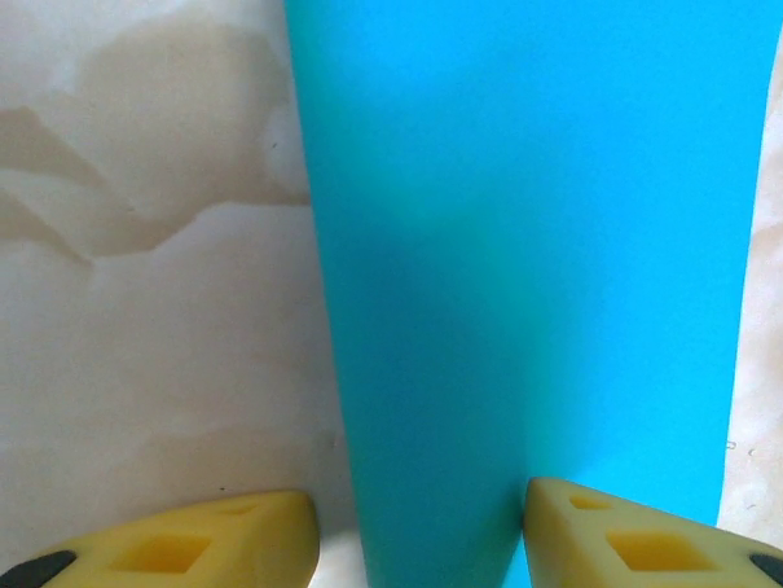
Question: Which way is the turquoise sheet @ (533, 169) from the hand, and how far along each of the hand's axes?
Answer: 18 mm to the right / 58 mm up / 9 mm forward

